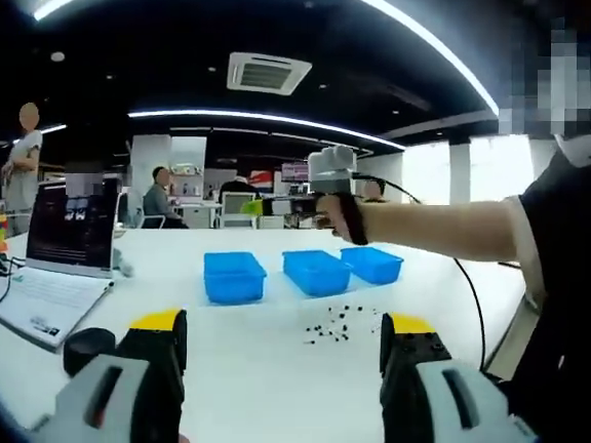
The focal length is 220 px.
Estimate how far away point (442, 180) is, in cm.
356.9
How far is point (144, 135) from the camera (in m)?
4.253
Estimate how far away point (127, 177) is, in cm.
413.0
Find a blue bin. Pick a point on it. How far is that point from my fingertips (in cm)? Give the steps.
Where the fingertips would meet: pixel (273, 298), depth ≈ 12.4 cm
Blue bin: pixel (234, 276), depth ≈ 38.4 cm
Ahead = object depth − fingertip depth = 38.4 − 12.4 = 26.0 cm
Right of the fingertips ≈ -7.8 cm
Down from the fingertips ≈ 6.2 cm
Total distance = √(ahead² + right² + down²) = √(26.0² + (-7.8)² + 6.2²) = 27.8 cm
